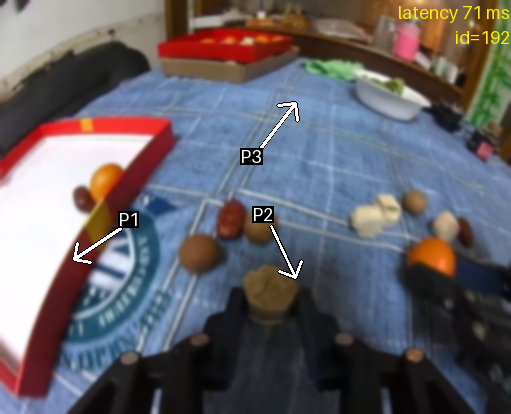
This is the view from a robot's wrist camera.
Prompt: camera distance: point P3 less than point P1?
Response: No

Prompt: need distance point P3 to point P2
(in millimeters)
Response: About 265mm

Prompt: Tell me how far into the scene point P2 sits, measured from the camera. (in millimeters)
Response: About 134mm

